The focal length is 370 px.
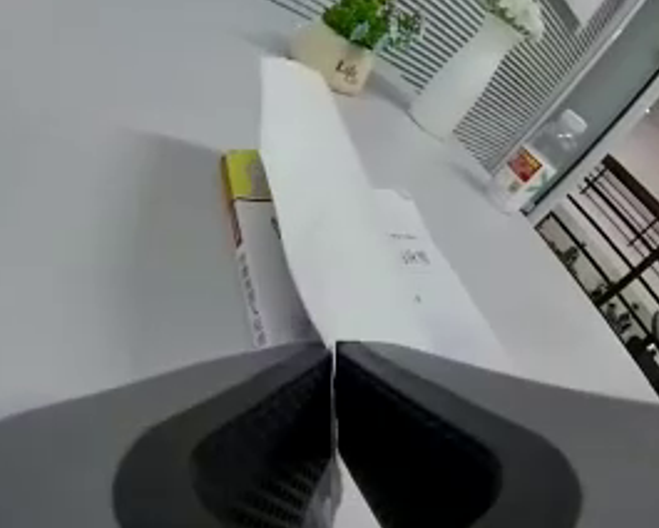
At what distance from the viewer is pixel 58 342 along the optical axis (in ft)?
0.441

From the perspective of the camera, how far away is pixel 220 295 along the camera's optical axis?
0.196 metres

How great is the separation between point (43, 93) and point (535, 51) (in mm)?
1521

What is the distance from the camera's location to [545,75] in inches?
50.57

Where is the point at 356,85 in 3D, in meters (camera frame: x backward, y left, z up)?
(-0.526, -0.043, 0.269)

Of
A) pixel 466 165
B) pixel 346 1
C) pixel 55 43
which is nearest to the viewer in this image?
pixel 55 43

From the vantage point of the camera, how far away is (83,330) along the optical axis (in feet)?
0.472

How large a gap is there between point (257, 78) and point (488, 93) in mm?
1183

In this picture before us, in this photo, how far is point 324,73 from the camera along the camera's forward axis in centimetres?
48.2

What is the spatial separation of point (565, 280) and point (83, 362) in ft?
2.017

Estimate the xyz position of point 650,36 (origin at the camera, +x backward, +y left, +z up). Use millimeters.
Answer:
(-1514, -1928, 1198)

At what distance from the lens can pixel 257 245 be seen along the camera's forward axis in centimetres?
22.0

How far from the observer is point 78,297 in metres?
0.150

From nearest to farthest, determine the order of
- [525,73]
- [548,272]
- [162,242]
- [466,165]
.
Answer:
[162,242] → [548,272] → [466,165] → [525,73]

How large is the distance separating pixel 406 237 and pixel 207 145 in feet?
0.586

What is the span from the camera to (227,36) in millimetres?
424

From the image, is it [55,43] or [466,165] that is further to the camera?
[466,165]

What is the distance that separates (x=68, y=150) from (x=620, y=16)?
1.944 m

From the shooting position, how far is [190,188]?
0.229 meters

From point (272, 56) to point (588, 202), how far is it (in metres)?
3.419

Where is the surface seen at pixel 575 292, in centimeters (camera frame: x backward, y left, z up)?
(-53.2, -37.5, -6.1)

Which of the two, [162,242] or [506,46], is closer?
[162,242]

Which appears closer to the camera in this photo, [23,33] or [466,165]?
[23,33]
